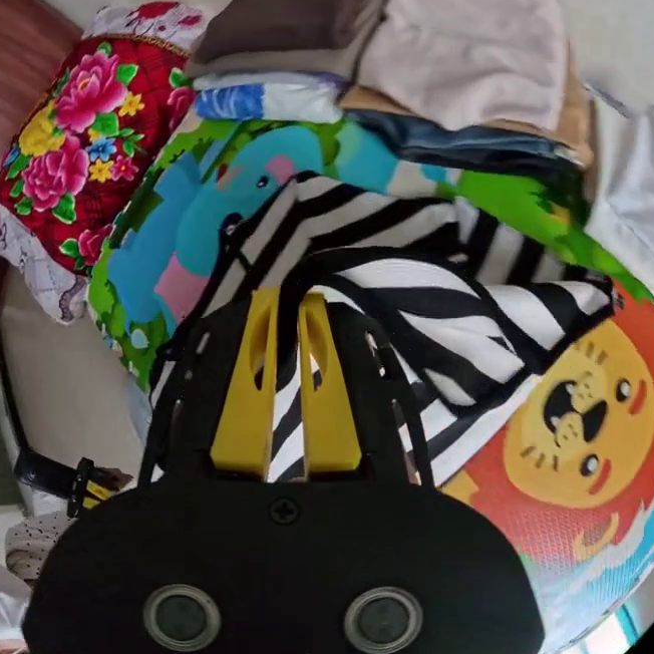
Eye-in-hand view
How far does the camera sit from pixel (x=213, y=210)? The depth is 544 mm.
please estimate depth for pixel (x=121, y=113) Pixel (x=121, y=113) sits about 514 mm away.
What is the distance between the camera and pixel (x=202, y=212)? That's 553 mm.
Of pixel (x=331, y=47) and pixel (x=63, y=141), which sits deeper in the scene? I'd go with pixel (x=63, y=141).
